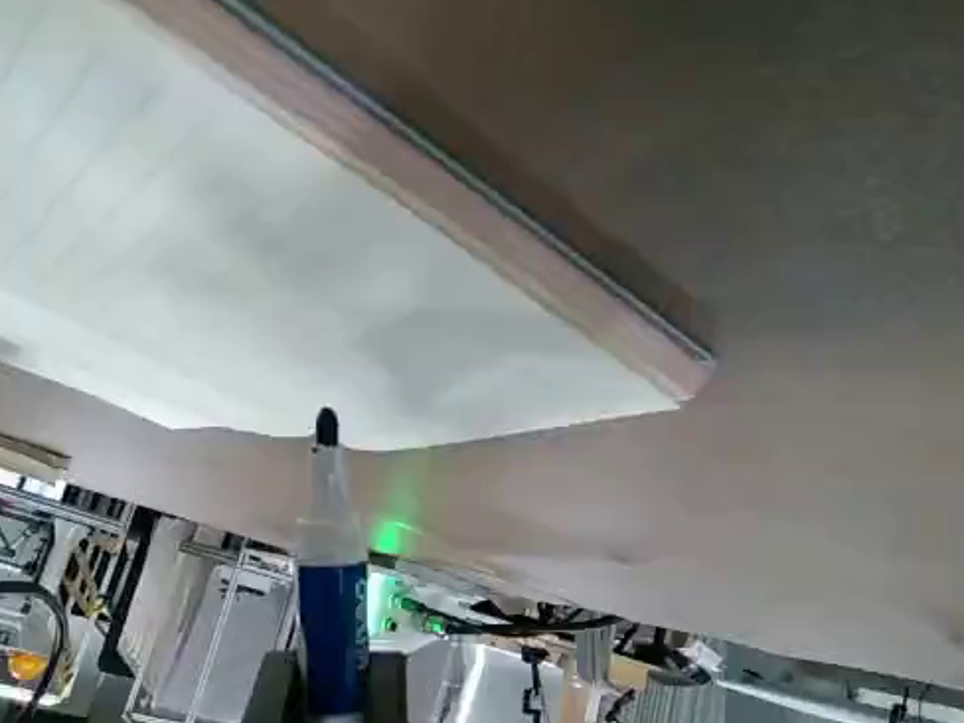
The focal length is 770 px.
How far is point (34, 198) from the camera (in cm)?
14.3
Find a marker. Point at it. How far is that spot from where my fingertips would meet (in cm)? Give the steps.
Where the fingertips would meet: at (340, 682), depth ≈ 15.6 cm
Marker: at (332, 544), depth ≈ 14.2 cm
Ahead = object depth - fingertip depth = 14.2 - 15.6 = -1.4 cm
Right of the fingertips ≈ -0.1 cm
Down from the fingertips ≈ -3.0 cm
Straight-line distance = √(ahead² + right² + down²) = √((-1.4)² + (-0.1)² + (-3.0)²) = 3.3 cm
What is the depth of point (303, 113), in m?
0.102
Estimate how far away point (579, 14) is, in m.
0.082
